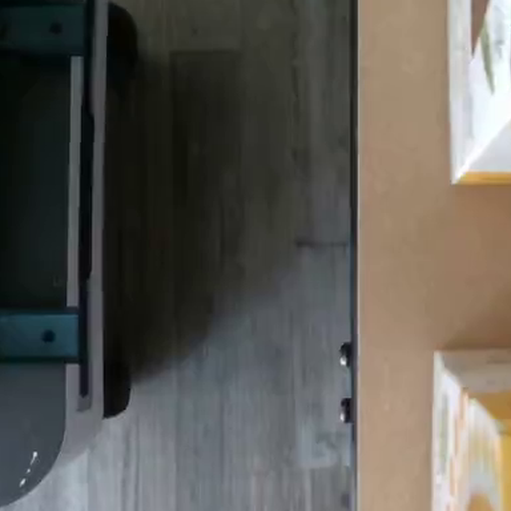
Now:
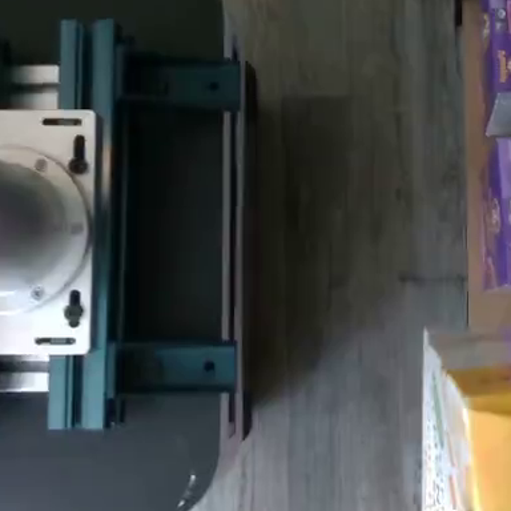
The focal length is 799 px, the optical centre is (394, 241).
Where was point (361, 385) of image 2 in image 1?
[254, 355]
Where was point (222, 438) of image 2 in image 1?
[69, 412]
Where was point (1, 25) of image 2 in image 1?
out of view
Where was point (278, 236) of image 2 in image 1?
[166, 198]
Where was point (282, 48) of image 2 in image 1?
out of view
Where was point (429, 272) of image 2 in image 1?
[326, 237]
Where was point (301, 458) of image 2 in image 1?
[190, 431]
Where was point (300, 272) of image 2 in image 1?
[189, 236]
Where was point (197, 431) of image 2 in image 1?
[41, 405]
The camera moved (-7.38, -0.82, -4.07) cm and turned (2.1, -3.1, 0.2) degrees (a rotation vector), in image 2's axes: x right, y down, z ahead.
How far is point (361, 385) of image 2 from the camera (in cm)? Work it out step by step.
In image 1: (254, 355)
Lens distortion: small
Corrected for the turn = (254, 355) rotated by (-2.1, 3.1, -0.2) degrees = (298, 384)
Parallax in x = 298 − 361 = -63 px
Pixels from centre = 298 − 394 = -96 px
Depth = (focal length × move right − pixels from centre × move ahead) / parallax = (799 × (-7.38) − (-96) × (-4.07)) / (-63) = (-5896.62 − 390.72) / (-63) = -6287.34 / (-63) = 99.8 cm
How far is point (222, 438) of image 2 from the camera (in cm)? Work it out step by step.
In image 1: (69, 412)
Lens distortion: small
Corrected for the turn = (69, 412) rotated by (-2.1, 3.1, -0.2) degrees = (116, 440)
Parallax in x = 116 − 222 = -106 px
Pixels from centre = 116 − 394 = -278 px
Depth = (focal length × move right − pixels from centre × move ahead) / parallax = (799 × (-7.38) − (-278) × (-4.07)) / (-106) = (-5896.62 − 1131.46) / (-106) = -7028.08 / (-106) = 66.3 cm
